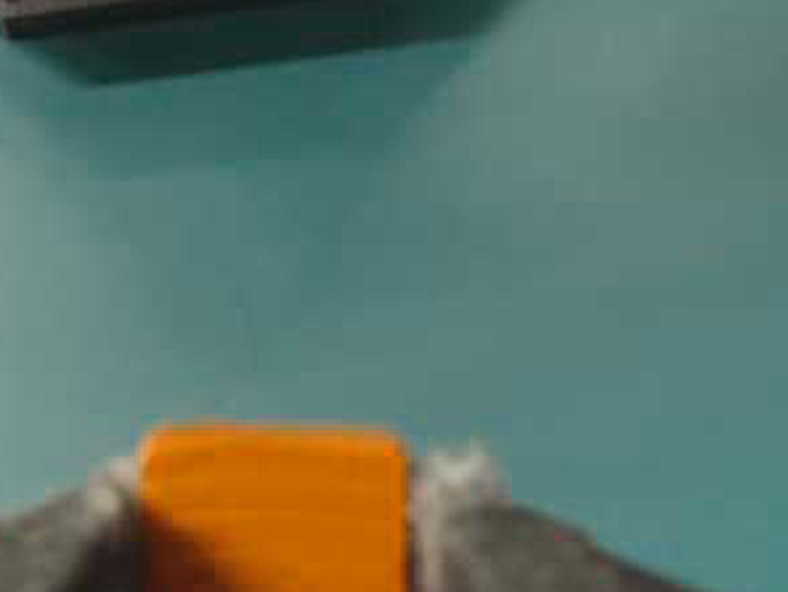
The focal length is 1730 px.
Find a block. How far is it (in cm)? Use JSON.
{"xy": [277, 564], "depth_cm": 14.7}
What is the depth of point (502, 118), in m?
0.339
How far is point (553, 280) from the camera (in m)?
0.322
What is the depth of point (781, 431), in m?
0.305
